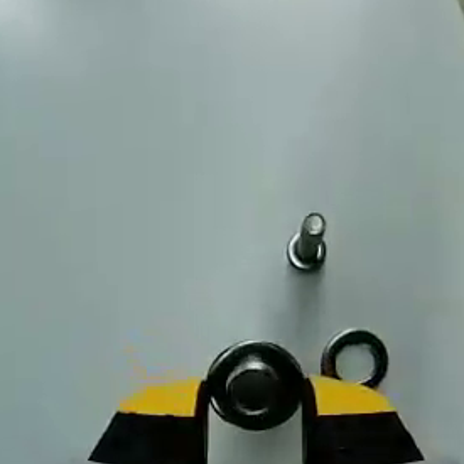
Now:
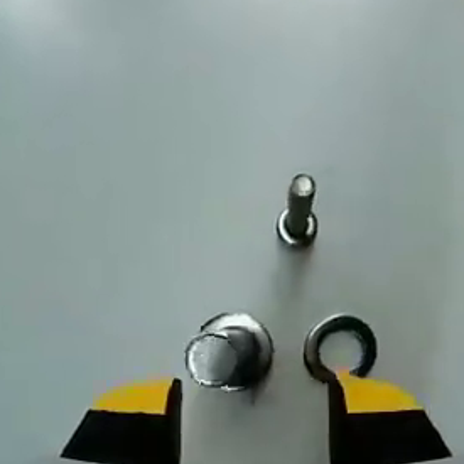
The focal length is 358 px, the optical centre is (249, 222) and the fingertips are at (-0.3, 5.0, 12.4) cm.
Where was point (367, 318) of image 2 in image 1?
[377, 332]
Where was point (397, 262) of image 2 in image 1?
[401, 276]
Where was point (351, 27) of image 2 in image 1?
[343, 43]
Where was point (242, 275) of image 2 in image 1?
[253, 296]
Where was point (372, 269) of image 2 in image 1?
[378, 284]
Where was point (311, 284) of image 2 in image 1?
[323, 303]
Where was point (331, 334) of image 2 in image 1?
[345, 348]
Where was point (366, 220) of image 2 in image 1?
[370, 238]
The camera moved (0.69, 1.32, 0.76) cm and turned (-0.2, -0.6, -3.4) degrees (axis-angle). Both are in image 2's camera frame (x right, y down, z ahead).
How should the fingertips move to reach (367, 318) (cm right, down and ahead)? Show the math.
Match in image 1: (377, 332)
Lens distortion: too large to triangulate
Depth ≈ 16.9 cm
Right of the camera ≈ 5.9 cm
Down from the camera ≈ 4.9 cm
From the fingertips = (right, down, depth) - fingertips = (5.9, 4.9, 16.9) - (-0.3, 5.0, 12.4) = (6.2, -0.1, 4.5) cm
Between the fingers? no
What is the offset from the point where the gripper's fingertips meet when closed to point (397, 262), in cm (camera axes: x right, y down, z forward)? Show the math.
Match in image 1: (401, 276)
Lens distortion: too large to triangulate
Depth ≈ 17.6 cm
Right of the camera ≈ 7.8 cm
Down from the camera ≈ 2.1 cm
From the fingertips = (right, down, depth) - fingertips = (7.8, 2.1, 17.6) - (-0.3, 5.0, 12.4) = (8.1, -2.9, 5.2) cm
Between the fingers? no
